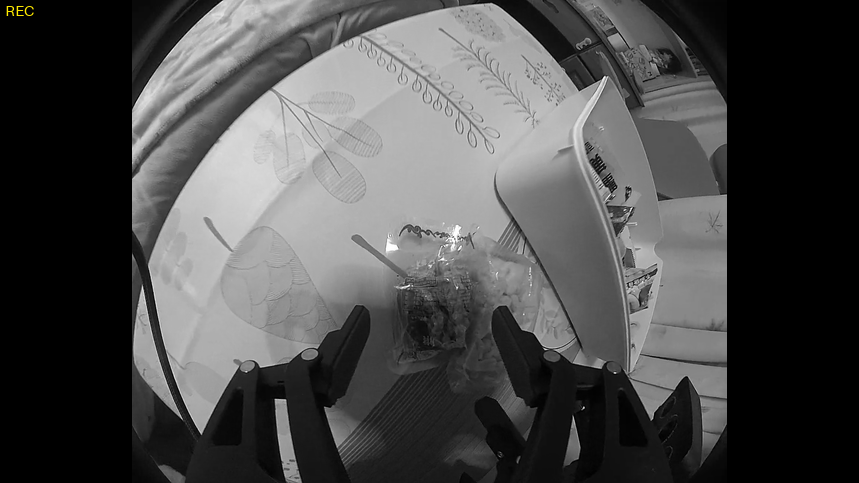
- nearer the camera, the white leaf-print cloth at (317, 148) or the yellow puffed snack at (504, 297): the white leaf-print cloth
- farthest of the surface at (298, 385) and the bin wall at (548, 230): the bin wall at (548, 230)
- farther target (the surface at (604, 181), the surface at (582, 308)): the surface at (582, 308)
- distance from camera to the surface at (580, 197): 10.9 cm
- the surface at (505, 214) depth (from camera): 18.0 cm
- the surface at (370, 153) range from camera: 13.4 cm
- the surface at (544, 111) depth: 21.2 cm
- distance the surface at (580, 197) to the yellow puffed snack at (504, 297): 8.1 cm
